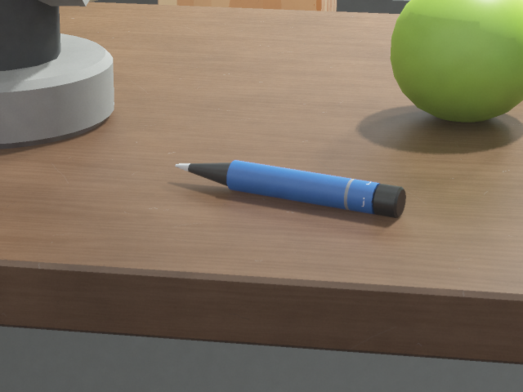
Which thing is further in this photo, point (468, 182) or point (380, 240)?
point (468, 182)

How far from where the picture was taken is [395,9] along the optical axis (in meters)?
5.034

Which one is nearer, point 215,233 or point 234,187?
point 215,233

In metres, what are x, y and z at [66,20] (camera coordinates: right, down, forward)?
(-0.148, -0.133, 0.964)

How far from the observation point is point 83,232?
0.546 meters

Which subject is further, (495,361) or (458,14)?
(458,14)

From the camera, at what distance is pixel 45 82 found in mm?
655

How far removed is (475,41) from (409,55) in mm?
37

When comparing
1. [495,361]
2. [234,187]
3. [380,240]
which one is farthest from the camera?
[234,187]

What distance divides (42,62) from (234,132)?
4.33 inches

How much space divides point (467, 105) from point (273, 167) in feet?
0.485

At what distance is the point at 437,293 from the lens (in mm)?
492

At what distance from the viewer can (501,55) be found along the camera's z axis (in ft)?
2.199

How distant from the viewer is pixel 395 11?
5002 millimetres

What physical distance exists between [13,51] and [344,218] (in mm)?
215

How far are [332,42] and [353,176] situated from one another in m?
0.302

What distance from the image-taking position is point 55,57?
2.282 feet

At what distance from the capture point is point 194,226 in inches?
21.80

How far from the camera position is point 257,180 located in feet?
1.922

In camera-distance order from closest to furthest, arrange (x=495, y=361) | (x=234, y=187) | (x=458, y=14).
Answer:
(x=495, y=361)
(x=234, y=187)
(x=458, y=14)

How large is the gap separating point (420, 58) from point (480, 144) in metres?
0.056

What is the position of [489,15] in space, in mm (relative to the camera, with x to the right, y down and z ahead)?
(121, -95, 671)

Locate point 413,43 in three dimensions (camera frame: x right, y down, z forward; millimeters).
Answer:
(81, -82, 684)
